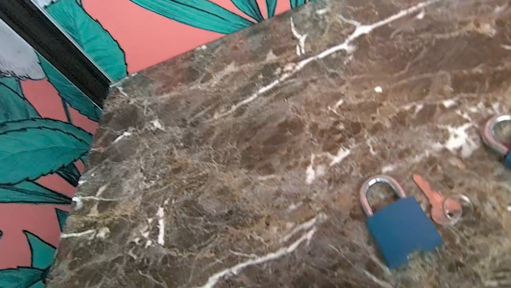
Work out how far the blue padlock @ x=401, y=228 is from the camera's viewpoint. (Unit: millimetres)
~214 mm

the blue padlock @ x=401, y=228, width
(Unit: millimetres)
~37 mm

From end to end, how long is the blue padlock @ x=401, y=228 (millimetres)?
~60 mm

